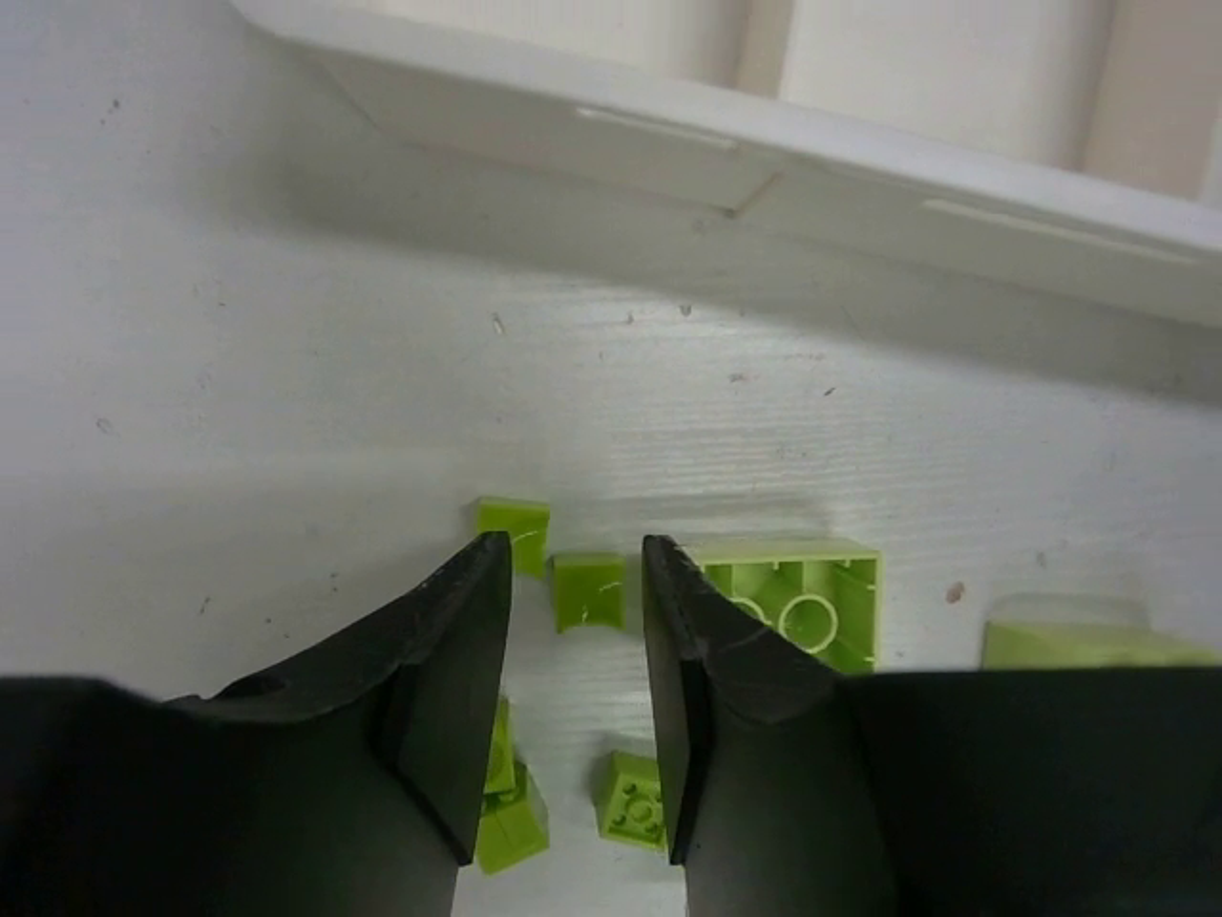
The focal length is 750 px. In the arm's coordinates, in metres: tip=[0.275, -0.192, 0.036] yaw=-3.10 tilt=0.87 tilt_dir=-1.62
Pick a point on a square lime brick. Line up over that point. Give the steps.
Square lime brick: pixel (812, 591)
Where the gripper would land: (578, 535)
Gap right in the image ≈ 0.052 m
Gap up in the image ≈ -0.011 m
Image right, in the arm's axes = (cos(yaw), sin(yaw)) = (cos(-3.10), sin(-3.10)) = (-0.999, -0.042)
Image up, in the arm's axes = (-sin(yaw), cos(yaw)) = (0.042, -0.999)
Move = gap right · image right + gap up · image up = 0.052 · (-0.999, -0.042) + (-0.011) · (0.042, -0.999) = (-0.052, 0.009) m
Goal = tip + move = (0.275, -0.192) + (-0.052, 0.009) = (0.223, -0.183) m
Length of the move = √((-0.052)² + 0.009²) = 0.053 m
Lined up before moving (within 0.02 m)? 0.053 ≥ 0.02, so no
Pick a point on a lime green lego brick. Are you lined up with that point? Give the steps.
Lime green lego brick: pixel (631, 793)
Where the gripper would land: (578, 535)
Gap right in the image ≈ 0.012 m
Gap up in the image ≈ -0.060 m
Image right, in the arm's axes = (cos(yaw), sin(yaw)) = (cos(-3.10), sin(-3.10)) = (-0.999, -0.042)
Image up, in the arm's axes = (-sin(yaw), cos(yaw)) = (0.042, -0.999)
Move = gap right · image right + gap up · image up = 0.012 · (-0.999, -0.042) + (-0.060) · (0.042, -0.999) = (-0.015, 0.059) m
Goal = tip + move = (0.275, -0.192) + (-0.015, 0.059) = (0.260, -0.133) m
Length of the move = √((-0.015)² + 0.059²) = 0.061 m
Lined up (within 0.02 m)? 0.061 ≥ 0.02, so no
